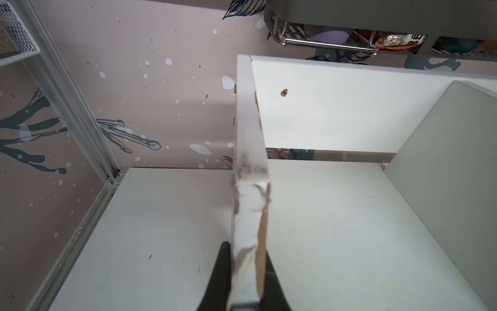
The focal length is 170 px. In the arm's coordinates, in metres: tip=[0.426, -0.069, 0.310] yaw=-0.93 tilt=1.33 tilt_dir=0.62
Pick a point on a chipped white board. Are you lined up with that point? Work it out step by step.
Chipped white board: at (349, 107)
Where the gripper would land if lowered vertically: (245, 250)
Offset right in the image ≈ 0.091 m
Offset up in the image ≈ 0.105 m
Image right, in the arm's axes = (cos(yaw), sin(yaw)) = (cos(-0.93), sin(-0.93)) = (0.598, -0.802)
Image up, in the arm's axes = (-sin(yaw), cos(yaw)) = (0.802, 0.598)
Move = offset right × image right + offset up × image up = 0.091 × (0.598, -0.802) + 0.105 × (0.802, 0.598) = (0.139, -0.010) m
New position = tip + move = (0.426, -0.069) + (0.139, -0.010) = (0.565, -0.079) m
Distance to move = √(0.139² + (-0.010)²) = 0.139 m
Lined up (within 0.02 m)? 0.139 ≥ 0.02, so no
